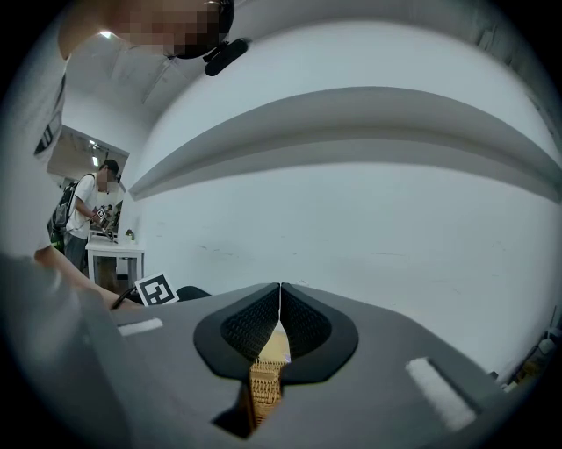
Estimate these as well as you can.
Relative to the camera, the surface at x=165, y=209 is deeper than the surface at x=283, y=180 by 350 mm.
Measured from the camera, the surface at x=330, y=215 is 380 mm away.
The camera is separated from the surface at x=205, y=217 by 591 mm.
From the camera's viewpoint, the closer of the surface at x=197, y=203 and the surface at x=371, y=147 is the surface at x=371, y=147.
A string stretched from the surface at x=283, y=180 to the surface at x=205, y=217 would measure 415 mm.
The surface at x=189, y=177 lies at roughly 728 mm from the camera.
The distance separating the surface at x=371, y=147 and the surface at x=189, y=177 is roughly 963 mm.
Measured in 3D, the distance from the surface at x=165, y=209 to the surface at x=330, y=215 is 1115 mm.
